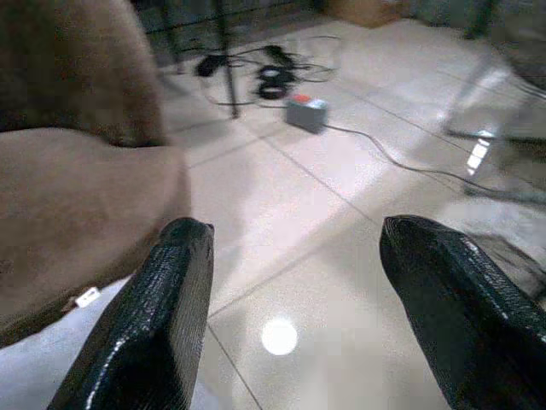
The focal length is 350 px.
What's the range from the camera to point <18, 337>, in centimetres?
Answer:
Approximately 47.0 centimetres.
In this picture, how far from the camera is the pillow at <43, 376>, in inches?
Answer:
Approximately 16.8 inches.
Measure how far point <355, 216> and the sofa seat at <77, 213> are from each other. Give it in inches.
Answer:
Approximately 29.7 inches.
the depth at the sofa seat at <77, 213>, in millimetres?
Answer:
Approximately 544 millimetres.
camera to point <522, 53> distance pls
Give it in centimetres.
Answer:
Approximately 88.8 centimetres.
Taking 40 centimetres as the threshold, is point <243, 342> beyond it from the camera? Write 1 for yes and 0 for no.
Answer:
1
